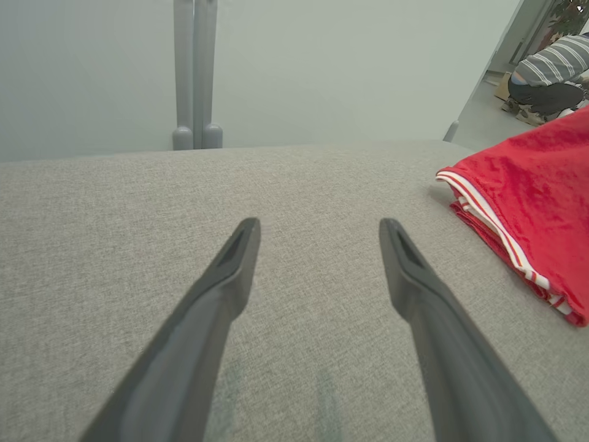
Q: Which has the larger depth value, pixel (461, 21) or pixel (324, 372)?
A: pixel (461, 21)
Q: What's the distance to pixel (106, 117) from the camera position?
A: 51.5 cm
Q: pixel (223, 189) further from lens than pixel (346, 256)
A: yep
